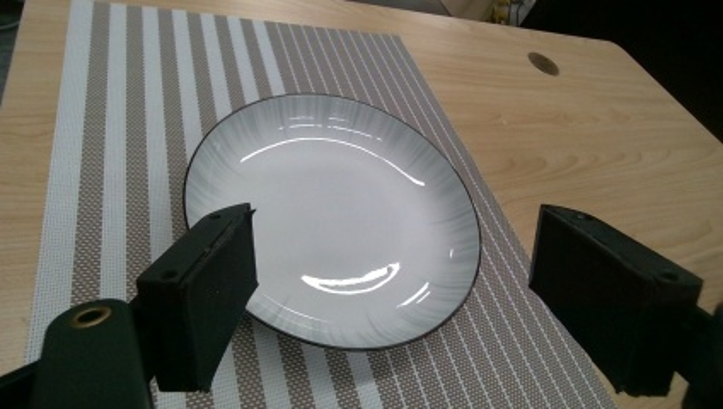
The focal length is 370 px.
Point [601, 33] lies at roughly 1254 millimeters from the camera.
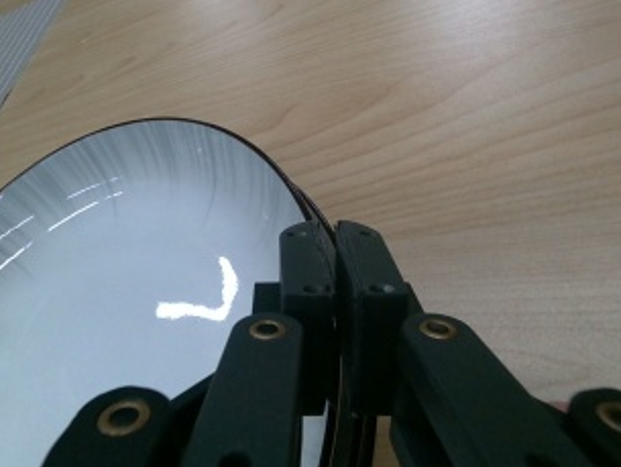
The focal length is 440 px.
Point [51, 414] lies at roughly 165 millimeters from the camera.
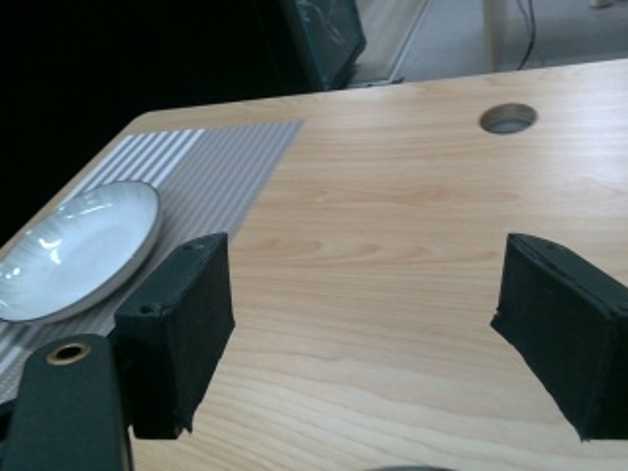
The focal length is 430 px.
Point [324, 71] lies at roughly 1721 millimeters from the camera.
